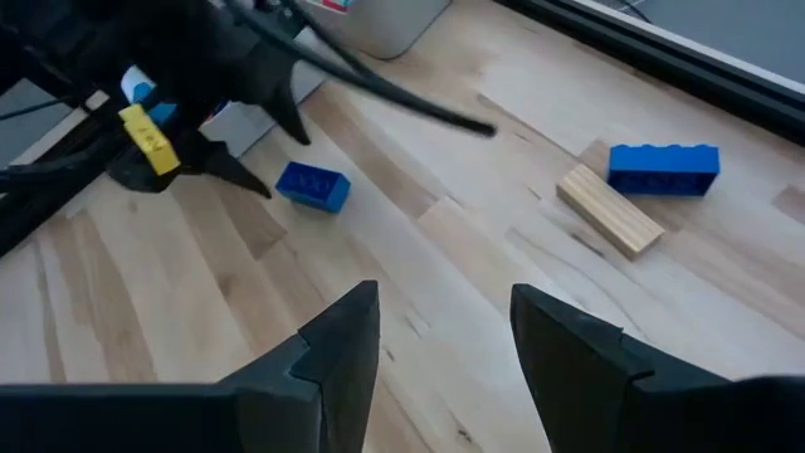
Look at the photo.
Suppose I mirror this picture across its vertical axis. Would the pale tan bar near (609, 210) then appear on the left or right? left
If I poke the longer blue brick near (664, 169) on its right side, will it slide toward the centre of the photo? yes
